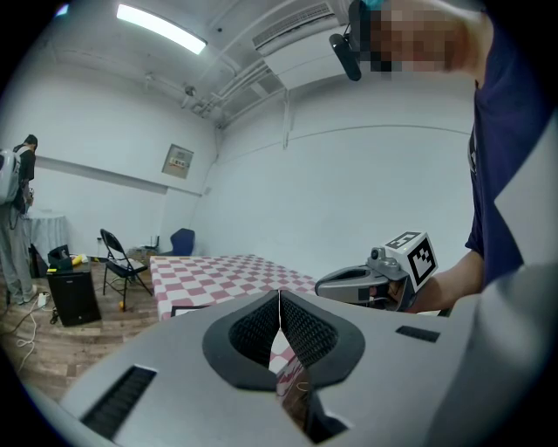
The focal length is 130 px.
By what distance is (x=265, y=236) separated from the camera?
1.392 metres

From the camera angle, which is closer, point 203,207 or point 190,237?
point 190,237

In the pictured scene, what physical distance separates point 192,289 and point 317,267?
35.37 inches

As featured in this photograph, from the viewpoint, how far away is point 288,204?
127.4 cm

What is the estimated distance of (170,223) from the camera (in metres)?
2.040

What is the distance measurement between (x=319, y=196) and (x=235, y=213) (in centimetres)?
113.6

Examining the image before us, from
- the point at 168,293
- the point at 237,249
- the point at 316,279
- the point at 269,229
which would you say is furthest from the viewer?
the point at 237,249

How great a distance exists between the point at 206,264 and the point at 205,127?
279.3 centimetres

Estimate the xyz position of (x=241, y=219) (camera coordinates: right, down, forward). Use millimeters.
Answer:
(-472, -65, 1650)

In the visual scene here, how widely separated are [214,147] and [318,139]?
228.8cm

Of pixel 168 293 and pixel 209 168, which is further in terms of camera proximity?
pixel 209 168

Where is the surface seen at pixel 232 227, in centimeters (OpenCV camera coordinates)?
(-63.6, 3.8, 174.7)

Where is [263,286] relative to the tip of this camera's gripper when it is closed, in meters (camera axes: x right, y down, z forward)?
(-0.097, 0.318, 0.630)

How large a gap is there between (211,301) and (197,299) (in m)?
0.061

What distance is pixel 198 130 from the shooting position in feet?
6.751

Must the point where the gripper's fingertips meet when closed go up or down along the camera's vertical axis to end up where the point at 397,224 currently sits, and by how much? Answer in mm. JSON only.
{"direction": "up", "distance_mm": 53}

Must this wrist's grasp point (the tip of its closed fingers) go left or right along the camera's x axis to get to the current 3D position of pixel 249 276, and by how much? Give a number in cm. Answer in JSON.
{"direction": "left", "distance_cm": 20.4}

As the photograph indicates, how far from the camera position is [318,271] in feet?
3.372

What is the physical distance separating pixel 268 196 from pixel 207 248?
152.1 cm

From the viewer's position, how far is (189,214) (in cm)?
230.6

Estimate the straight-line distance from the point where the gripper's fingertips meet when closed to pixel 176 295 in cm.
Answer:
60.8

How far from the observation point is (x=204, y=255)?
215.6 centimetres

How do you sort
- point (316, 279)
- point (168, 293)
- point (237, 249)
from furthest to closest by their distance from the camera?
point (237, 249), point (316, 279), point (168, 293)

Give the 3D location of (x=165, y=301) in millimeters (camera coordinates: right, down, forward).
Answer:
(-443, 301, 374)

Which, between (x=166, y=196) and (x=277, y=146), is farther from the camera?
(x=166, y=196)

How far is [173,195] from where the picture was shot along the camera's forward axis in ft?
6.604

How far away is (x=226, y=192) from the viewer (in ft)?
6.432
